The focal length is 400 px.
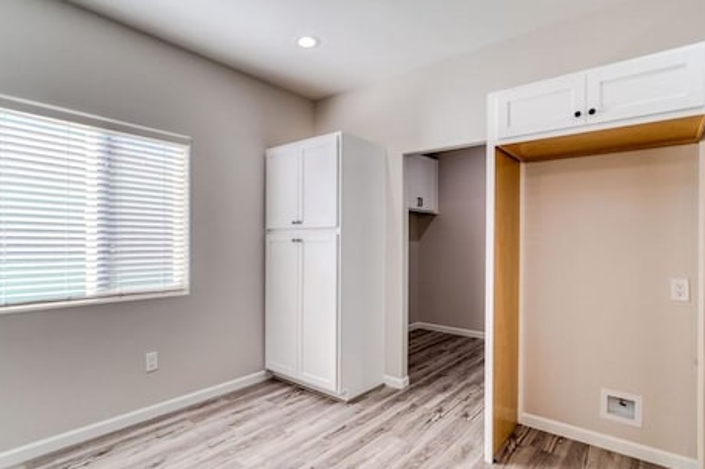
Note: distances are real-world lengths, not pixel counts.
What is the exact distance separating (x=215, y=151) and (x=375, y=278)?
1684 mm

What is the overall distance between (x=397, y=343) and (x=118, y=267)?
222 centimetres

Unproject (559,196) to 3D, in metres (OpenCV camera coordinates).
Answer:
(1.35, -0.24, 2.57)

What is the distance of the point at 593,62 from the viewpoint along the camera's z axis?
2479 mm

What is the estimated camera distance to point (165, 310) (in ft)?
9.51

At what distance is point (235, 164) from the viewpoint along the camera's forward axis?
335 cm

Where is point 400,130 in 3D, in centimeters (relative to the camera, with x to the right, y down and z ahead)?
(42, -90, 345)

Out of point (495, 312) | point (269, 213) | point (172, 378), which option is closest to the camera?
point (495, 312)

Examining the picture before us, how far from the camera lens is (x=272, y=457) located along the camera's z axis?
7.60 ft

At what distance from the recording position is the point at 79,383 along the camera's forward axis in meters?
2.47

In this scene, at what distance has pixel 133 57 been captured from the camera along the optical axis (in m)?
2.75

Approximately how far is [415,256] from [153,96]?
3874mm

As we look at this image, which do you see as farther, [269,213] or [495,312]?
[269,213]

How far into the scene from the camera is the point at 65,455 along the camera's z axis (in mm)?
2328

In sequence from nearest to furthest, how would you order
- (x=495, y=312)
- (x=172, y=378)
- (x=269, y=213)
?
(x=495, y=312), (x=172, y=378), (x=269, y=213)

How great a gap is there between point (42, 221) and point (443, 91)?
2.88m

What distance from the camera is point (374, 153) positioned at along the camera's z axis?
341 centimetres

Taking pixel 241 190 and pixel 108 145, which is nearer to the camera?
pixel 108 145

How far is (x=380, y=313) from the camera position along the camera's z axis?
3.47 metres

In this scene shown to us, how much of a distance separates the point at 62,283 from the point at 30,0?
164 cm

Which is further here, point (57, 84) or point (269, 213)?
point (269, 213)

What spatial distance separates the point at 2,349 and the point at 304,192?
212 centimetres

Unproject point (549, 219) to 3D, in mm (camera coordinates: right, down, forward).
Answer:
(1305, -94, 2603)
